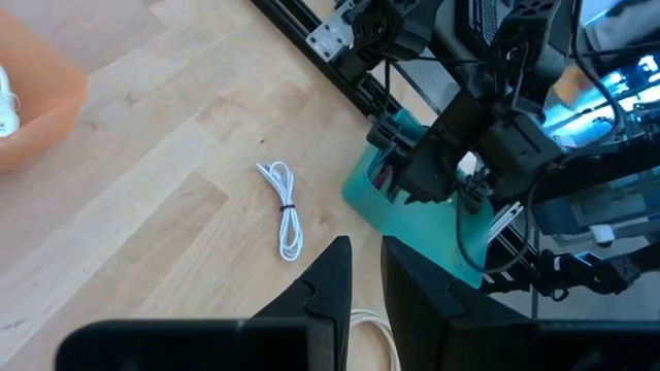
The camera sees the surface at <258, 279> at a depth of 373 mm.
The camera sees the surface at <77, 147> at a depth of 316 mm.
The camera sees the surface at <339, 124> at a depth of 539 mm.
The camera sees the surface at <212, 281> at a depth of 345 mm.
